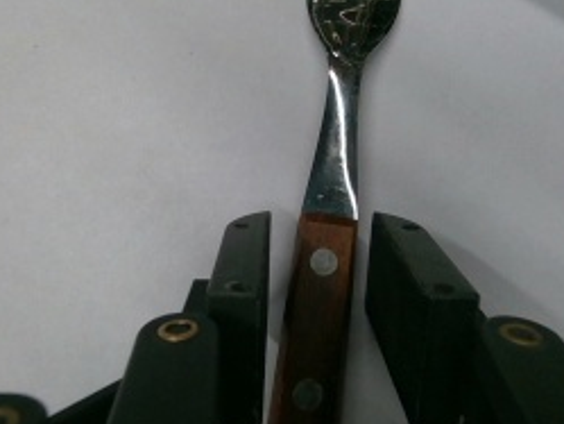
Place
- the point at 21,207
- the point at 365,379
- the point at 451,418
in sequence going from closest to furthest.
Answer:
the point at 451,418 → the point at 365,379 → the point at 21,207

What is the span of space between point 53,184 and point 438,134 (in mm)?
95

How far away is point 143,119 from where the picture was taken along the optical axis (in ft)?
0.408

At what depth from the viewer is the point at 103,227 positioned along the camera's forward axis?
11.9 centimetres

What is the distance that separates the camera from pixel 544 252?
4.30 inches

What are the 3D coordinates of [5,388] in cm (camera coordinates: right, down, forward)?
(-6.4, 4.1, 11.1)

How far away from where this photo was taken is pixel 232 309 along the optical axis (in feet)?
0.229

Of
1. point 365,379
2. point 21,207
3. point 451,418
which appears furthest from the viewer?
point 21,207

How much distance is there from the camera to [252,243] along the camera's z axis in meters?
0.084

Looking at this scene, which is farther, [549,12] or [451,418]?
[549,12]

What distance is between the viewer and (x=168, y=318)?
69 millimetres

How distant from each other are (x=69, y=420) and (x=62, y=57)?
102 mm

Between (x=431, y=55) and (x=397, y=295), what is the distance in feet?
0.232

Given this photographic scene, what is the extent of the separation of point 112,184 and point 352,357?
0.071 m

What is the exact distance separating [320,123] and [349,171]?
0.015 meters

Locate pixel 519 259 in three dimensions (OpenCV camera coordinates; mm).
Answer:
(52, 10, 109)

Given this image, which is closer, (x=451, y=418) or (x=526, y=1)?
(x=451, y=418)

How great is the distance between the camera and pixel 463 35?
12.4 centimetres

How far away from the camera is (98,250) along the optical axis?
11.7 cm

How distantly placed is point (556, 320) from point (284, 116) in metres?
0.076

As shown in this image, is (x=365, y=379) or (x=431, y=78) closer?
(x=365, y=379)

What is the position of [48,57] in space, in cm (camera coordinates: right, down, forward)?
(-6.3, -4.1, 13.1)

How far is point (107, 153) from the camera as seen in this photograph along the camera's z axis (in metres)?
0.123
